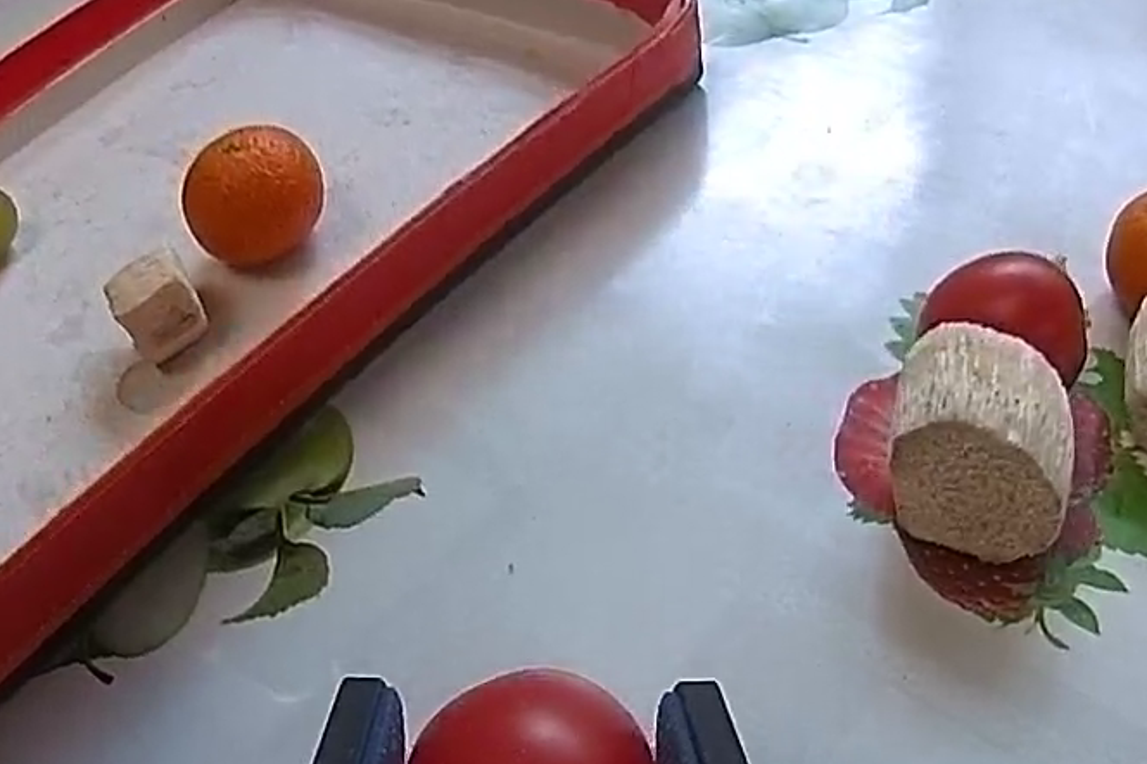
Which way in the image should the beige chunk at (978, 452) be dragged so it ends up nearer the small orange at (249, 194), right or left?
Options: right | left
left

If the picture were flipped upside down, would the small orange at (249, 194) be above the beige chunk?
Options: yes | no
no

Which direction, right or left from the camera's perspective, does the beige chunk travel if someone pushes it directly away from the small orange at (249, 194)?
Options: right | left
right

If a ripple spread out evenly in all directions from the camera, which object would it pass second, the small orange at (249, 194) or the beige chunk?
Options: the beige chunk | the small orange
the small orange

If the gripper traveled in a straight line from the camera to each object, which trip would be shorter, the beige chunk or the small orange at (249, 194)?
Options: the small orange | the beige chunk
the beige chunk

